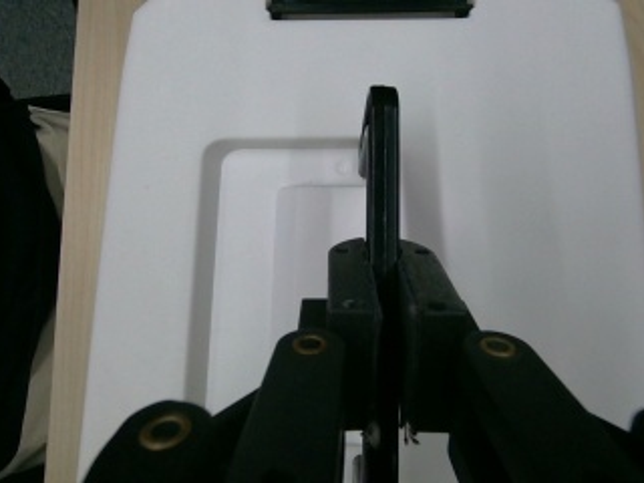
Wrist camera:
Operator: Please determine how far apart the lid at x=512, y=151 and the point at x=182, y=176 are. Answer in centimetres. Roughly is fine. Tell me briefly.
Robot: The Euclidean distance from the lid at x=512, y=151 to the point at x=182, y=176 measures 11 centimetres.
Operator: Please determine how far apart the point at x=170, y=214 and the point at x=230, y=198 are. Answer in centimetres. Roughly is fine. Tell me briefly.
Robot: The Euclidean distance from the point at x=170, y=214 to the point at x=230, y=198 measures 2 centimetres.
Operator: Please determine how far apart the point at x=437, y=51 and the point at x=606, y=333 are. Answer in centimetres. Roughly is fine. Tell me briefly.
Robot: The Euclidean distance from the point at x=437, y=51 to the point at x=606, y=333 measures 10 centimetres.
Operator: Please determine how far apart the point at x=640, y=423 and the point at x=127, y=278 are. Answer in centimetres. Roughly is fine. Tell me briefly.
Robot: The Euclidean distance from the point at x=640, y=423 to the point at x=127, y=278 measures 13 centimetres.
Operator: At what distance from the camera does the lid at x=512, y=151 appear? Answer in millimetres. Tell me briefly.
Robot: From the viewpoint of this photo, the lid at x=512, y=151 is 135 millimetres away.
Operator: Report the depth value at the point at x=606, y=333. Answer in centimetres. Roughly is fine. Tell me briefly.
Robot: Along the camera's viewing axis, the point at x=606, y=333 is 11 centimetres out.
